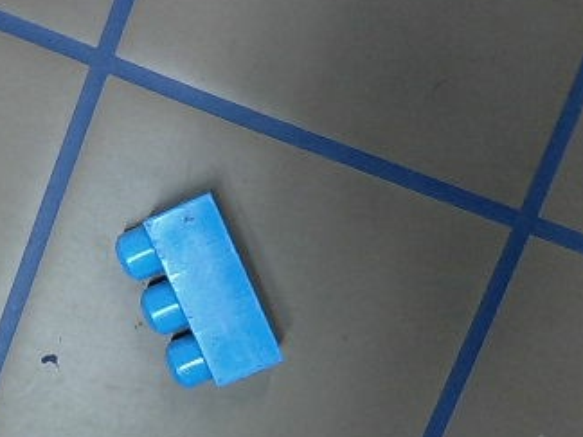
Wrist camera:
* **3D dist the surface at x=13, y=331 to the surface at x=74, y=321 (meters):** 0.03
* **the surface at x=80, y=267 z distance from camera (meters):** 0.45
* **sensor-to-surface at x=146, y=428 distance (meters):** 0.46
